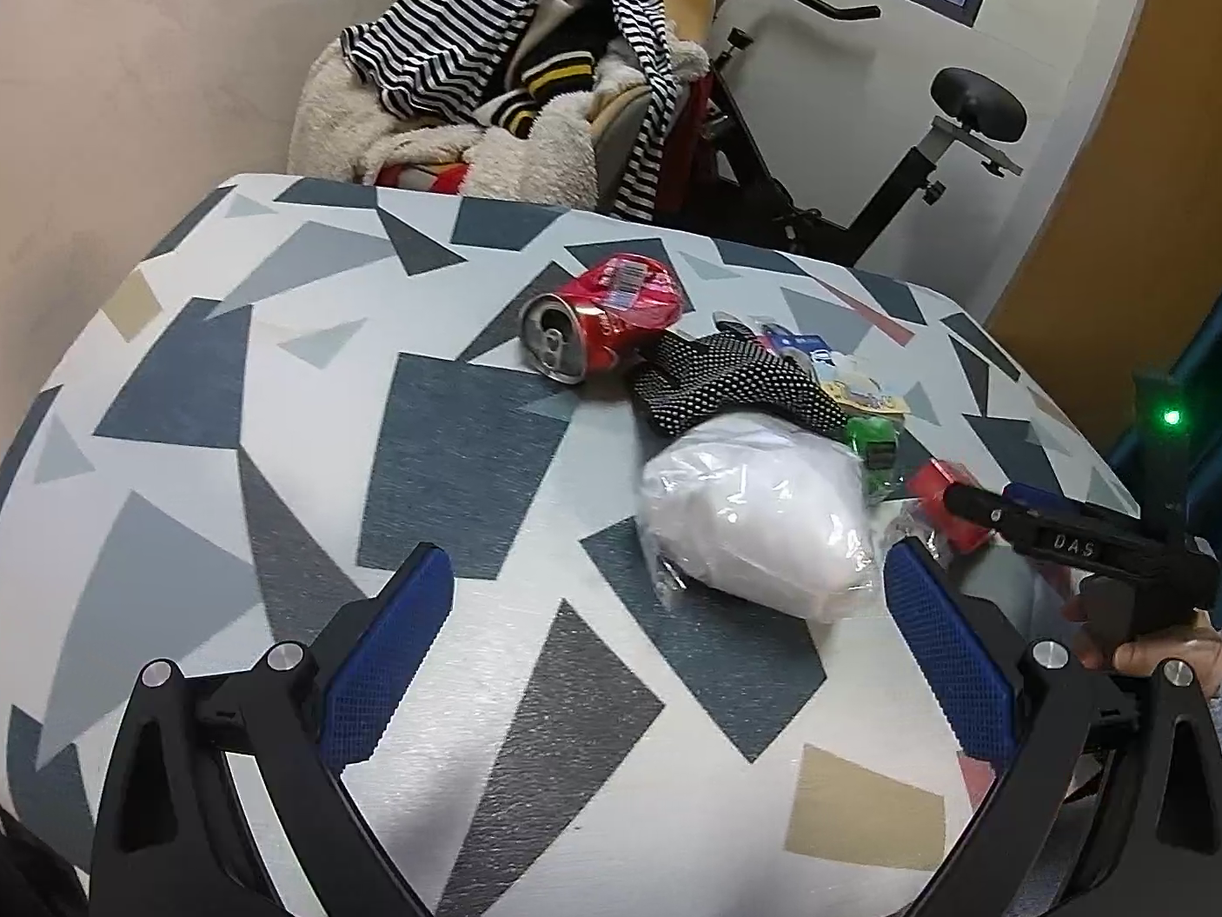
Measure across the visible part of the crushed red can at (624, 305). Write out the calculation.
Physical size ≈ 10.5 cm
Edge pixels: (531, 355), (675, 278)
Size in the image = √((675 − 531)² + (355 − 278)²) = 163 px
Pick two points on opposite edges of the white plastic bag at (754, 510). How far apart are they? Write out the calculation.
Physical size ≈ 9.8 cm
Edge pixels: (641, 491), (869, 531)
Size in the image = √((869 − 641)² + (531 − 491)²) = 231 px
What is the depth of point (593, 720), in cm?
17.6
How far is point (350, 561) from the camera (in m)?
0.193
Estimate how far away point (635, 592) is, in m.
0.227
